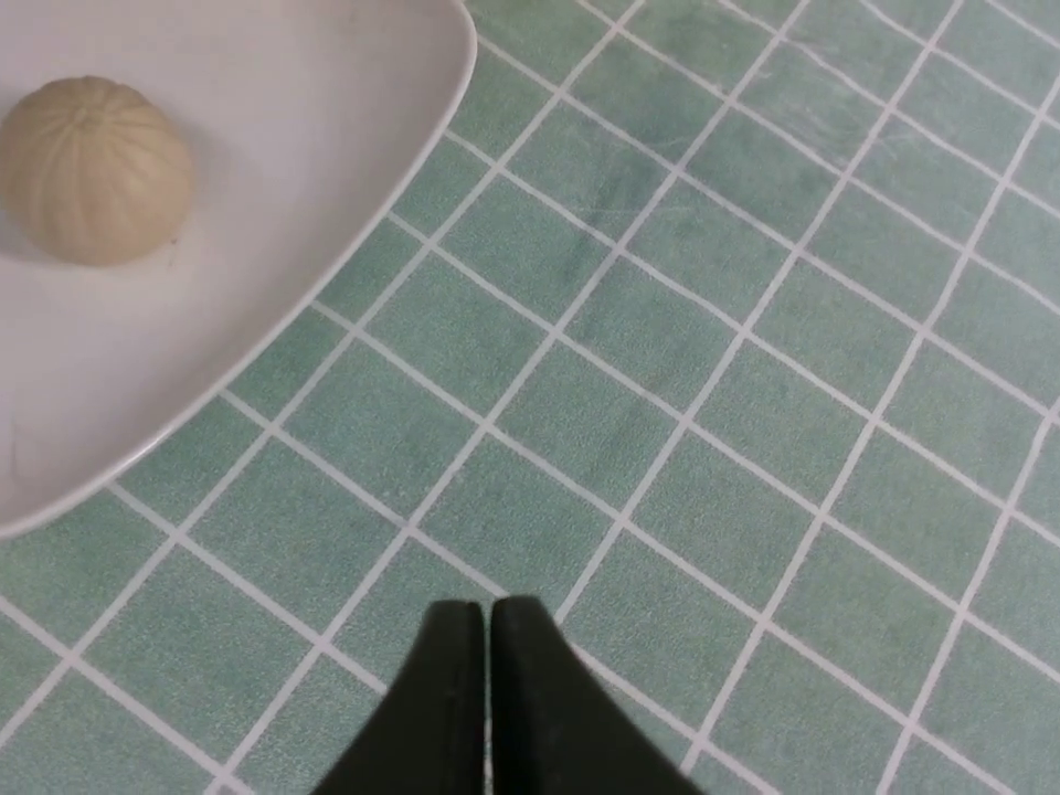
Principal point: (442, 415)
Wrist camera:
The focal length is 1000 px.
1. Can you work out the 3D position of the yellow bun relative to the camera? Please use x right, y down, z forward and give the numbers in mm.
-92, -66, 263
